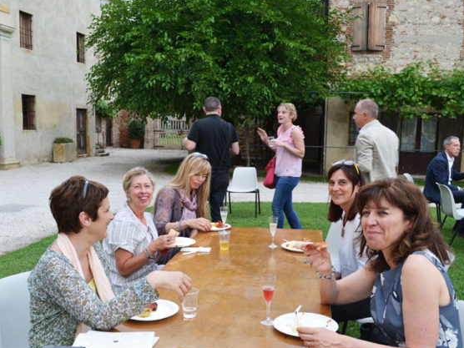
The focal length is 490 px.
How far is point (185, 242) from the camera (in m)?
3.502
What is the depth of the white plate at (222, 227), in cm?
421.1
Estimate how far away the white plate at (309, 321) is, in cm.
210.0
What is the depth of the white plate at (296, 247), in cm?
356.4
